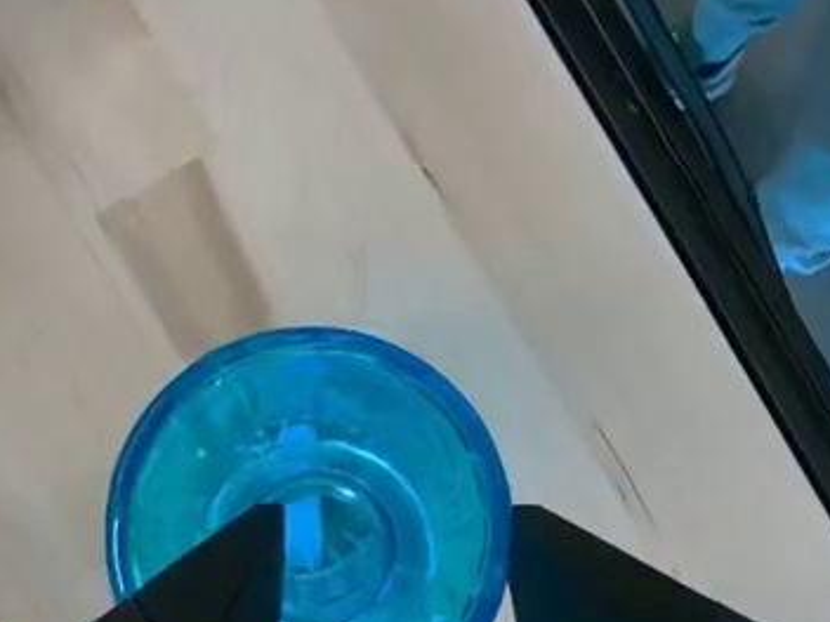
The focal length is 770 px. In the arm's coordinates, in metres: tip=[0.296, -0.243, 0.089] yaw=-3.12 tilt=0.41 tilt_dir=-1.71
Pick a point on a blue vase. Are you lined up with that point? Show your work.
Blue vase: pixel (359, 594)
Going straight down, the gripper lands at: (391, 526)
Gap right in the image: about -0.005 m
Gap up in the image: about -0.011 m
Image right, in the arm's axes = (cos(yaw), sin(yaw)) = (cos(-3.12), sin(-3.12)) = (-1.000, -0.022)
Image up, in the arm's axes = (-sin(yaw), cos(yaw)) = (0.022, -1.000)
Move = gap right * image right + gap up * image up = -0.005 * (-1.000, -0.022) + (-0.011) * (0.022, -1.000) = (0.005, 0.011) m
Goal = tip + move = (0.296, -0.243) + (0.005, 0.011) = (0.301, -0.232) m
Distance to move = sqrt(0.005^2 + 0.011^2) = 0.012 m
Lined up (within 0.02 m)? 0.012 < 0.02, so yes
